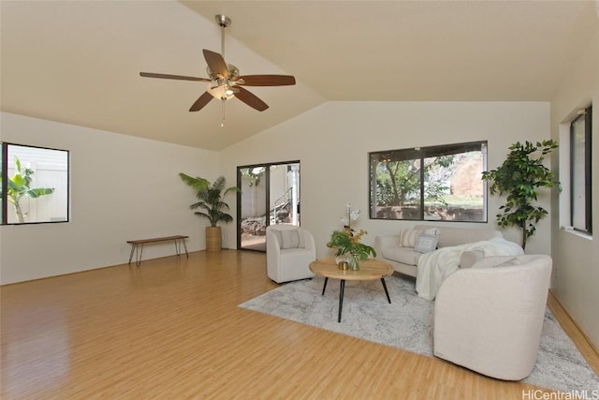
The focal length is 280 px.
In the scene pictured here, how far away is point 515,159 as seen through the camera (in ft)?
12.5

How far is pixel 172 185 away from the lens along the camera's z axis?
6672mm

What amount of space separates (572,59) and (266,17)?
3.19 metres

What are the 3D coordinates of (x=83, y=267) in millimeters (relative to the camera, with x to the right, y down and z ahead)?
(-4028, 1258, 5176)

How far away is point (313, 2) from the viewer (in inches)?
95.6

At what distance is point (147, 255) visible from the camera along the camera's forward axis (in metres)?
6.20

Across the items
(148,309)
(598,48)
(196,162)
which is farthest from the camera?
(196,162)

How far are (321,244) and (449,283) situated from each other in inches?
161

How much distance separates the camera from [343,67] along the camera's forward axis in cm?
382

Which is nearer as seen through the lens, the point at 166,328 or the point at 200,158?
the point at 166,328

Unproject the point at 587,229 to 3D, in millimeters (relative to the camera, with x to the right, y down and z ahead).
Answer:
(3058, 308, 2945)

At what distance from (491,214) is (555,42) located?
8.55 feet

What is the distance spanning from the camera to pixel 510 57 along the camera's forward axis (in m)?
2.96

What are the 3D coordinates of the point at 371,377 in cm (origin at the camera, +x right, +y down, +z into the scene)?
(53, 130, 203)

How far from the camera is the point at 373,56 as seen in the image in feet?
10.9

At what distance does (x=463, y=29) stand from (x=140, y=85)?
4126 millimetres

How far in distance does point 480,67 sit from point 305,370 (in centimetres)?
374

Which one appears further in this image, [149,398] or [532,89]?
[532,89]

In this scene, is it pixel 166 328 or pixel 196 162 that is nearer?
pixel 166 328

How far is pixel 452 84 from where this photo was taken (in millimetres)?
3934

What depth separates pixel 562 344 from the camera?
2473 millimetres

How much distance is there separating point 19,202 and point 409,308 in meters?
6.16

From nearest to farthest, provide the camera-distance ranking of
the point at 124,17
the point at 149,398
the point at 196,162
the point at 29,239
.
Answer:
the point at 149,398 < the point at 124,17 < the point at 29,239 < the point at 196,162
